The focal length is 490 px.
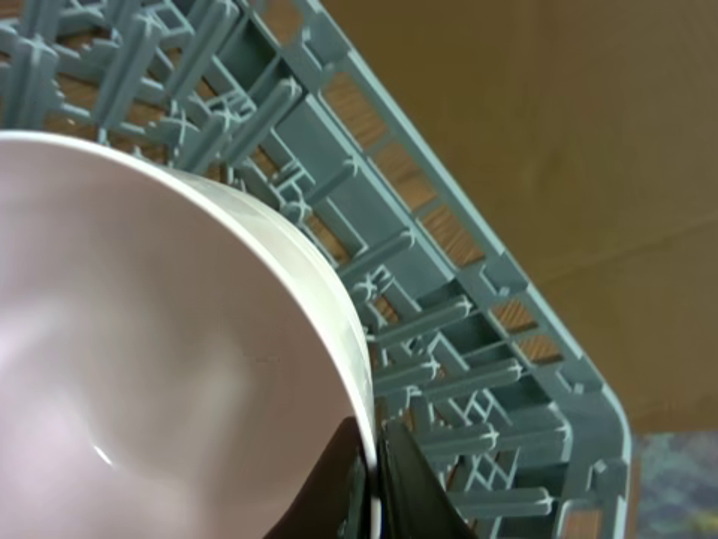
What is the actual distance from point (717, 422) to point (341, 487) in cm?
55.2

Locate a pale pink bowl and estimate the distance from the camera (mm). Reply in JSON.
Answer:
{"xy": [91, 345], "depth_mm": 140}

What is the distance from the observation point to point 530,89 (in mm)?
398

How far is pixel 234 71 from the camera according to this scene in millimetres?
330

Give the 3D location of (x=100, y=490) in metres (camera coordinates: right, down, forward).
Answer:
(-0.073, 0.062, 0.138)

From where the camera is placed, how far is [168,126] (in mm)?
272

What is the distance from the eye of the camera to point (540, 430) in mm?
357

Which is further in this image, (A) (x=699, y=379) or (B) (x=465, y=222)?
(A) (x=699, y=379)

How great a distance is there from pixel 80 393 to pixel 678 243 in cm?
44.3

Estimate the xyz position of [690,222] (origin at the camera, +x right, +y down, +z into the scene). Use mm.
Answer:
(274, -39, 390)

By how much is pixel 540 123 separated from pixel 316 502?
41.1 cm

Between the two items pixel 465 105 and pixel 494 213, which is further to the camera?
pixel 494 213

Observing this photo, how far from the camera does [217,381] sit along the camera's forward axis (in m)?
0.15

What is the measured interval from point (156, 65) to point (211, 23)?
0.228 ft

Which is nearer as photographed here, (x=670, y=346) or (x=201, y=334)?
(x=201, y=334)

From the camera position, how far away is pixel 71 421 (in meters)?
0.14

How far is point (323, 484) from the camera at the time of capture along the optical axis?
2.65 inches

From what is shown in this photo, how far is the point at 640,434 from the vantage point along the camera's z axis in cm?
52.0
